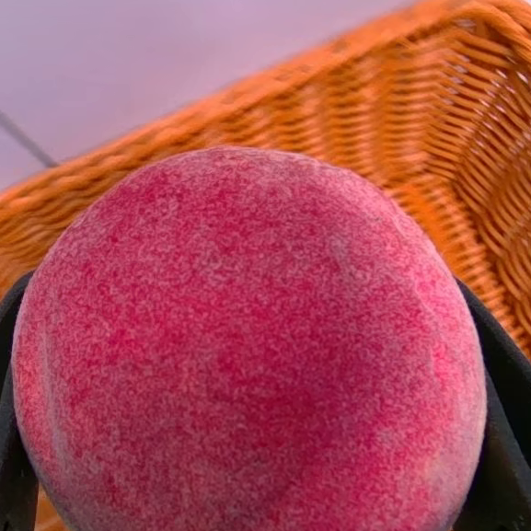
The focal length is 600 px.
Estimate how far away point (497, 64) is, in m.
0.238
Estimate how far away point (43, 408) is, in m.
0.078
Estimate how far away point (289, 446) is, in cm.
6.8
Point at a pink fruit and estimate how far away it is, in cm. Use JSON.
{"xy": [250, 377], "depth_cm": 7.0}
